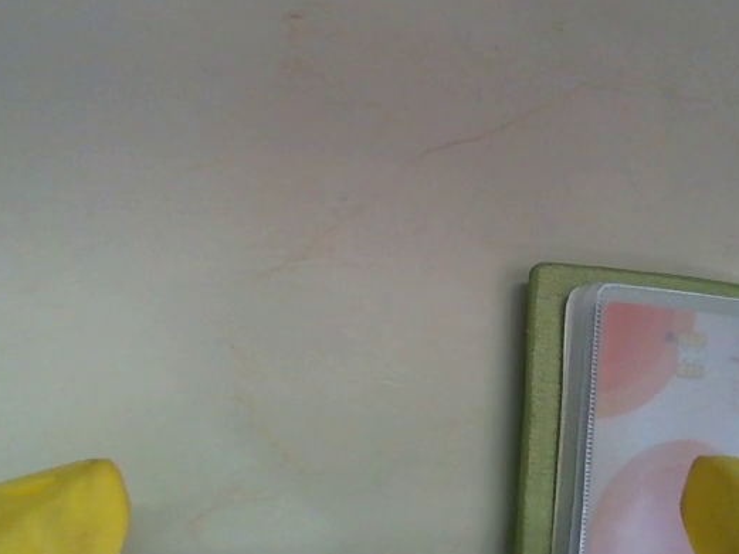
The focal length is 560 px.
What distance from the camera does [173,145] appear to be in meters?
0.126

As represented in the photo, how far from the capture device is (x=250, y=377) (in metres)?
0.127

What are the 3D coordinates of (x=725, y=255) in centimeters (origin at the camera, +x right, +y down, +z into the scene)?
(10.4, -0.6, 15.7)

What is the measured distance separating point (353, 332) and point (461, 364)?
28 millimetres

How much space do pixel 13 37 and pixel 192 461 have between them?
0.321ft

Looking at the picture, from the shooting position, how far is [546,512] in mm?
129

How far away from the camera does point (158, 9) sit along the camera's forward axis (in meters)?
0.126

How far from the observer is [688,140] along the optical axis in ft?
0.513

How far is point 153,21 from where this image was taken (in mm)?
126

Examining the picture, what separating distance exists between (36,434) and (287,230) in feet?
0.221

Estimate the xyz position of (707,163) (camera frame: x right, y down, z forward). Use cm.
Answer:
(9.8, -3.3, 15.7)

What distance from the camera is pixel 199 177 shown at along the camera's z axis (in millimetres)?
126

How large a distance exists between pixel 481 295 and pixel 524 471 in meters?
0.043

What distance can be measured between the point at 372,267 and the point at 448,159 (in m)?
0.034

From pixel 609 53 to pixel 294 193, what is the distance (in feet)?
0.318

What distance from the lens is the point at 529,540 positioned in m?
0.128

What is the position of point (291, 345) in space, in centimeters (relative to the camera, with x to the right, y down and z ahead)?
(-1.8, 1.6, 12.9)

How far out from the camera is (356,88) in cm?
13.5

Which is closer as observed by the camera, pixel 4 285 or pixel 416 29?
pixel 4 285

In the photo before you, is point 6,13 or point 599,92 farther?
point 599,92

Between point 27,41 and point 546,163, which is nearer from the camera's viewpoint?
point 27,41
